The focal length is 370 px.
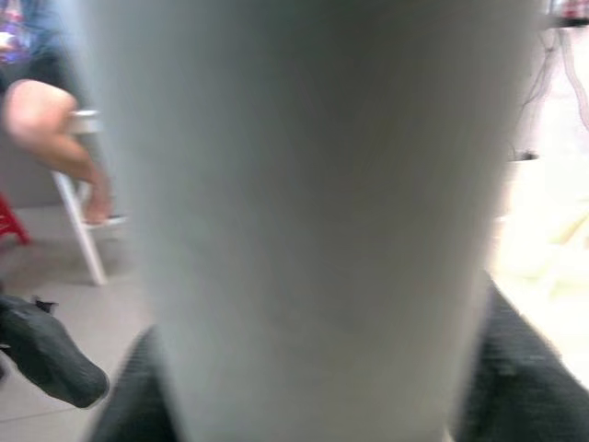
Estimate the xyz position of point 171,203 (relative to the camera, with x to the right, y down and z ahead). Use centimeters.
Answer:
(-1.8, -0.3, 5.5)

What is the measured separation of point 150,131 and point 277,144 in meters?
0.018

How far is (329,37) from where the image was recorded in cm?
4.4

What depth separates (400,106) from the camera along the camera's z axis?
46 mm

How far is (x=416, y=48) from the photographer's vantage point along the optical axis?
44 mm

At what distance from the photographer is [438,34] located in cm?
4.4

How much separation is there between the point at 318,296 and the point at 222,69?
0.035 meters

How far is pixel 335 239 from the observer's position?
0.175 feet

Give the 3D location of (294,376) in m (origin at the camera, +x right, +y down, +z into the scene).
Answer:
(0.000, 0.027, 0.065)

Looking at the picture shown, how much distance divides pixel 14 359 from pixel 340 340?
17.5cm

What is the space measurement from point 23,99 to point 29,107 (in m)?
0.026

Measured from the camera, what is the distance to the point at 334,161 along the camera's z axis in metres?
0.049

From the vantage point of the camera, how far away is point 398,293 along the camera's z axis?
0.056m

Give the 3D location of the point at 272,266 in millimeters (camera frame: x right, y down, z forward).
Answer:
(-3, 7, 56)

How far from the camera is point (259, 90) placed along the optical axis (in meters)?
0.047

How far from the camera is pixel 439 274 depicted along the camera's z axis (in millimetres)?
56

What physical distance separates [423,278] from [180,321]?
0.136ft
